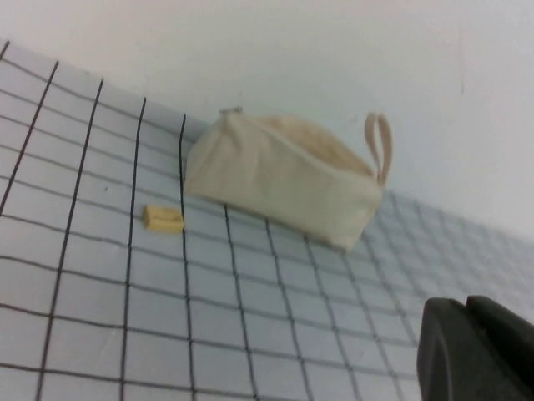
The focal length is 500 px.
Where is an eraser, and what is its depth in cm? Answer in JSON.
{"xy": [160, 219], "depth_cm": 43.3}
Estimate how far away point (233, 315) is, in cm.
41.1
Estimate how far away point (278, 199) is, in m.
0.50
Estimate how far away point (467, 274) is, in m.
0.70
